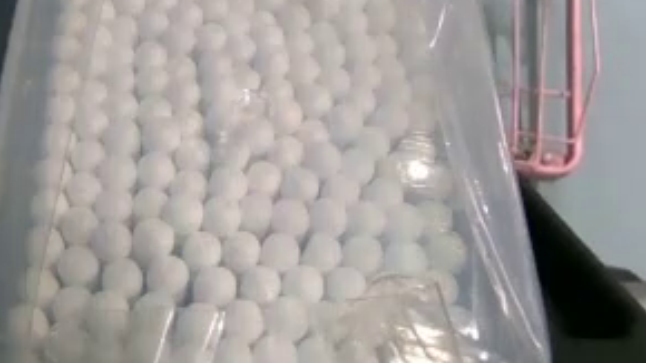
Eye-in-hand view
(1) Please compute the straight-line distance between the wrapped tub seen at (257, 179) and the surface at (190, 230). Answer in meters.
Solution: 0.011 m
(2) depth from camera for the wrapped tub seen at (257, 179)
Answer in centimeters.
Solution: 9.3 cm
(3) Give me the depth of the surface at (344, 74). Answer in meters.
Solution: 0.103 m
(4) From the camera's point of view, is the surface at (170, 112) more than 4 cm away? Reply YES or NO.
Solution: YES
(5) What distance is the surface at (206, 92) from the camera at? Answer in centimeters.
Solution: 9.7 cm
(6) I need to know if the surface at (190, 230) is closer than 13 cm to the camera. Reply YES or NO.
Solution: YES
